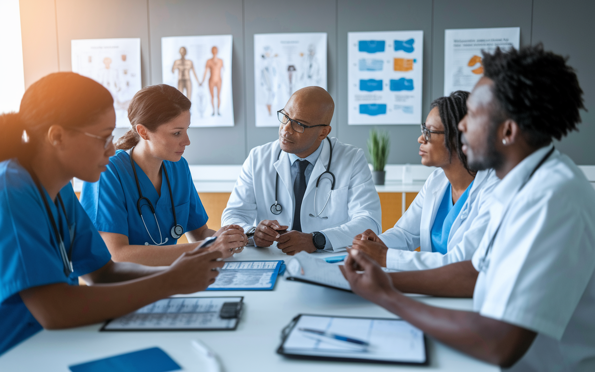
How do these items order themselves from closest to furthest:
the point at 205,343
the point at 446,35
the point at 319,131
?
the point at 205,343
the point at 319,131
the point at 446,35

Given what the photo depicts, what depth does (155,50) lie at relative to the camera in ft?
12.8

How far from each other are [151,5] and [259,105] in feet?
4.53

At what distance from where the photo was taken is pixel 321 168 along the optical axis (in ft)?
7.73

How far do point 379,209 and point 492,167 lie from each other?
4.02 ft

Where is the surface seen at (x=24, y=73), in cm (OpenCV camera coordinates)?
(-269, -111, 398)

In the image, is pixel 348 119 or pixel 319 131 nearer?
pixel 319 131

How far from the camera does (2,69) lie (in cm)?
387

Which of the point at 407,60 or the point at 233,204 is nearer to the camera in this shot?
the point at 233,204

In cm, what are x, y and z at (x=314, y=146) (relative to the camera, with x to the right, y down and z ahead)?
(10, -24, 242)

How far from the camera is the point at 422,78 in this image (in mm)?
3715

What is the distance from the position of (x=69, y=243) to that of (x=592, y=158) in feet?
13.7

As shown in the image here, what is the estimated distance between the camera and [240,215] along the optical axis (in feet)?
7.69

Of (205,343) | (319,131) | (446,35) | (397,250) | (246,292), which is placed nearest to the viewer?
(205,343)

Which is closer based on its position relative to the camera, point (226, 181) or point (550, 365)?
point (550, 365)

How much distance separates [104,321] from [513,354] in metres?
0.97

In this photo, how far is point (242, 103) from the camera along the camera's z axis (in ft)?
12.8

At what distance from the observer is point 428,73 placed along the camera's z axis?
12.2 feet

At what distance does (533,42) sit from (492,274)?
3455 millimetres

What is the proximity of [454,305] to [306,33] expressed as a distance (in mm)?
3137

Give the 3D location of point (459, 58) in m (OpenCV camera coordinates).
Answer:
(1.46, -1.15, 3.65)

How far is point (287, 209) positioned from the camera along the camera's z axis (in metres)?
2.36

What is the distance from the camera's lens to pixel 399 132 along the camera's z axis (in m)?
3.82
